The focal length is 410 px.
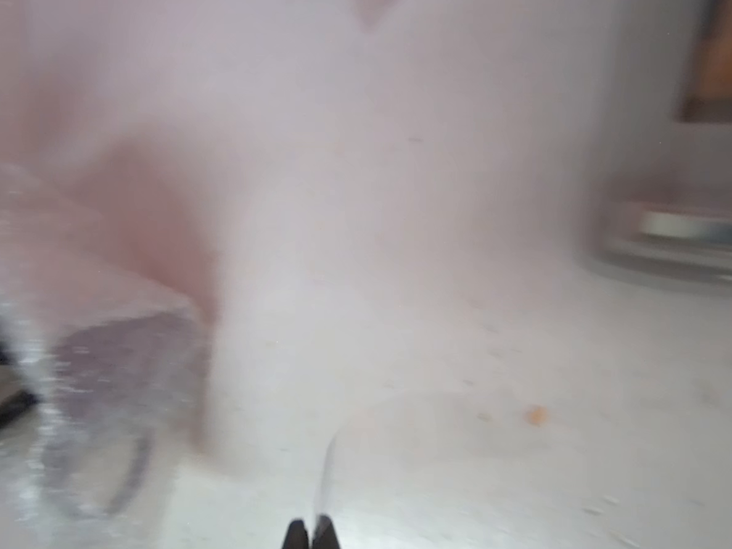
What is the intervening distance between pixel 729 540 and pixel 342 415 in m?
0.143

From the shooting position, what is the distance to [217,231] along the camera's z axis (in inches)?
9.41

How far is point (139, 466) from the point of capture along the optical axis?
0.651ft

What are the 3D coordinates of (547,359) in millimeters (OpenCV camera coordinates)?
(69, 31, 168)

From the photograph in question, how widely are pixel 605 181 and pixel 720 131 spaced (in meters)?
0.032

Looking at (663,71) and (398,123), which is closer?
(663,71)

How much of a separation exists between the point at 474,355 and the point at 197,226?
0.174 m

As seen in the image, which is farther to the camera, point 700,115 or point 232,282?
point 232,282

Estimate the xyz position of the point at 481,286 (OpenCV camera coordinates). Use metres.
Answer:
(0.047, 0.005, 0.180)

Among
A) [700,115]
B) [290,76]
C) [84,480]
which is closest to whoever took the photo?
[700,115]

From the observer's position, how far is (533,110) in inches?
6.89

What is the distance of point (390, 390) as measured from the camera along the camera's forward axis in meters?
0.192

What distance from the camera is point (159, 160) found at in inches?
10.36

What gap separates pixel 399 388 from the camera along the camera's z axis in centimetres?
19.1

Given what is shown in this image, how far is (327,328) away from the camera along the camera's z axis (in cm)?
20.7

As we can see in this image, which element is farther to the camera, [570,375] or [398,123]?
[398,123]

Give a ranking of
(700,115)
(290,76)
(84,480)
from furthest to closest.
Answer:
1. (290,76)
2. (84,480)
3. (700,115)

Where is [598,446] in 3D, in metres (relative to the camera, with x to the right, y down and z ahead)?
(0.085, 0.060, 0.160)

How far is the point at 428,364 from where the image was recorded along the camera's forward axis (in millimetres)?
186

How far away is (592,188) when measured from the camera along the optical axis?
16.5 cm

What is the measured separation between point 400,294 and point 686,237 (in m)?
0.100

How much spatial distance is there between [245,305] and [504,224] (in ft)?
0.455

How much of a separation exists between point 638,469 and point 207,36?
0.292 metres
